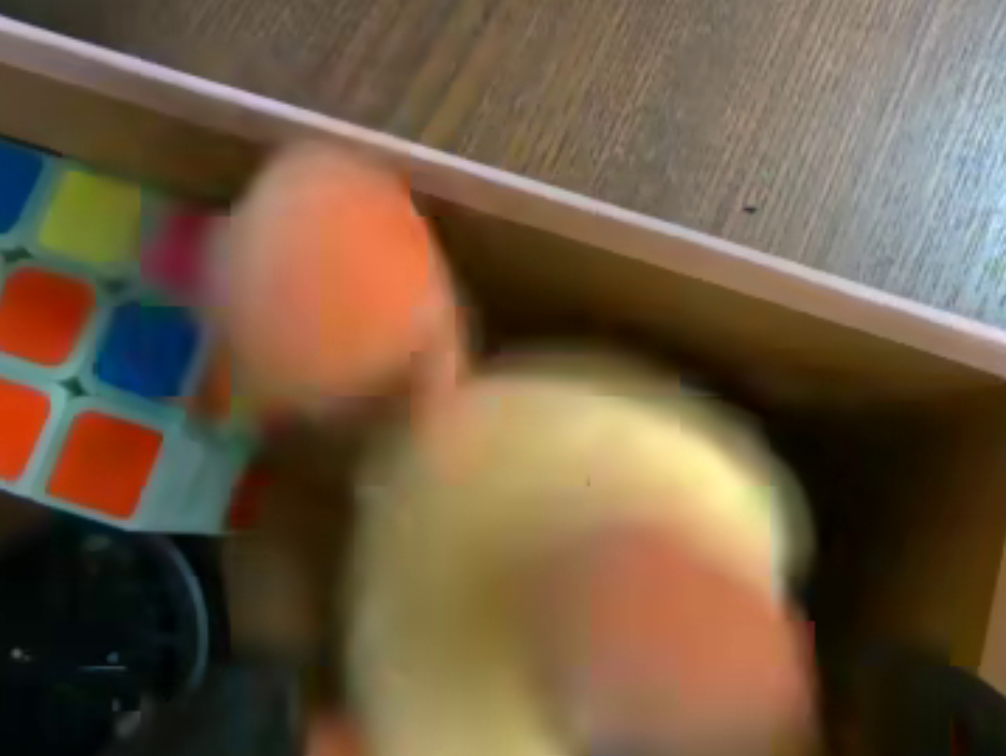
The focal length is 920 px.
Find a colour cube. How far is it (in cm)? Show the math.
Position in the image: (32, 361)
Endpoints: (24, 494), (122, 177)
Span in the image = √((122 − 24)² + (494 − 177)²) = 332 px
Real span ≈ 5.4 cm
Distance from the camera = focal length × real span ÷ span in the image = 920 × 5.4 ÷ 332 = 15.0 cm
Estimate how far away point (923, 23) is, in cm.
23.9
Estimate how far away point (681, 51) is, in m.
0.232
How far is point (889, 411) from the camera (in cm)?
15.8
